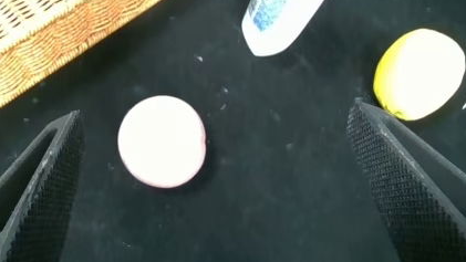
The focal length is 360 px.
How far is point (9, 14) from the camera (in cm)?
24.6
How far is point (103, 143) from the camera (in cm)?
29.1
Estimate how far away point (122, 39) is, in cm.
32.3
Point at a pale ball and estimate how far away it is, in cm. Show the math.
Pixel: (161, 142)
Edges: (162, 95), (162, 188)
Size in pixels = 188 − 95 = 93 px
Real size ≈ 6.8 cm
Depth = focal length × real size ÷ size in pixels = 360 × 6.8 ÷ 93 = 26.3 cm
